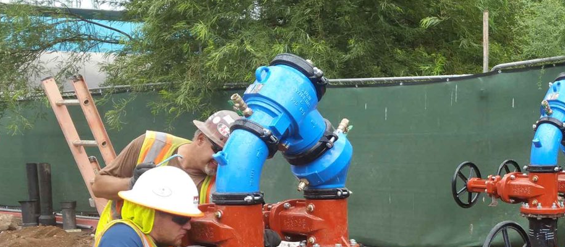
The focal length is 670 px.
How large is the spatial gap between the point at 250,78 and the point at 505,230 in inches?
121

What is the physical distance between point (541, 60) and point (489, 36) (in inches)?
126

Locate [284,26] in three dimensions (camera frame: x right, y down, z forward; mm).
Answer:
(25, -1130, 7840)

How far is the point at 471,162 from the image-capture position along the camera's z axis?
247 inches

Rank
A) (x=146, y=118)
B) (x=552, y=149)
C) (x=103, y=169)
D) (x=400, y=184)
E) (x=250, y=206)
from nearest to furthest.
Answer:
(x=250, y=206)
(x=103, y=169)
(x=552, y=149)
(x=400, y=184)
(x=146, y=118)

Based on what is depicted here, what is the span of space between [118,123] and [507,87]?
15.2 ft

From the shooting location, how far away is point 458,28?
861 centimetres

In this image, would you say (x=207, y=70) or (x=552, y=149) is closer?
(x=552, y=149)

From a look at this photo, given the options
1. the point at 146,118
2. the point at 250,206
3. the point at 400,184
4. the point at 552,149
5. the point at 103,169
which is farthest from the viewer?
the point at 146,118

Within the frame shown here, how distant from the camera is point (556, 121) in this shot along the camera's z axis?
5190 mm

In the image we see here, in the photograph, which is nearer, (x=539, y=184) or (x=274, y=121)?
(x=274, y=121)

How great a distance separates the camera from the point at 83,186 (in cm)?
903

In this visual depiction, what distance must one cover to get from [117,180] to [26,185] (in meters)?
6.65

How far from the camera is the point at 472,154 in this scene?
6.32m

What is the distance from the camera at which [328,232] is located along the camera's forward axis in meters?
2.94

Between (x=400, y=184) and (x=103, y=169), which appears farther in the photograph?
(x=400, y=184)

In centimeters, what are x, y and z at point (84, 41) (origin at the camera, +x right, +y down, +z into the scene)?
(-273, -114, 921)

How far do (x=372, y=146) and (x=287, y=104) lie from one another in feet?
13.4

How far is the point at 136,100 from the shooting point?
830cm

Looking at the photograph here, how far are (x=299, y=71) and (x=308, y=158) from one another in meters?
0.39

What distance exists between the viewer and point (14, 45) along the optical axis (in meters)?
8.77

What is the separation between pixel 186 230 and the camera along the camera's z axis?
8.81ft

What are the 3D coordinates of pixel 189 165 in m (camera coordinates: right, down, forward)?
(-0.50, 0.23, 3.60)
